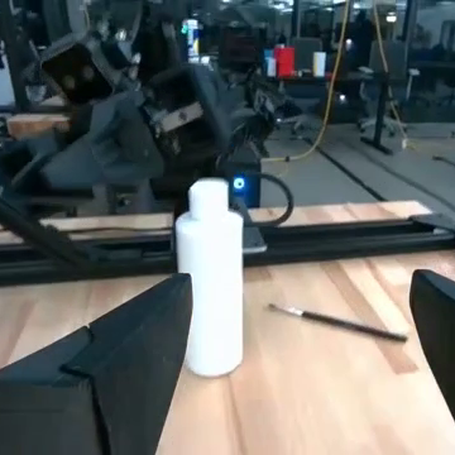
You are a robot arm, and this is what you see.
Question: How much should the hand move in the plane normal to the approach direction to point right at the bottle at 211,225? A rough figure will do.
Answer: left 5 centimetres, then down 5 centimetres

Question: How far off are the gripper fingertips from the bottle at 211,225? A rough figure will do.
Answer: 19 centimetres

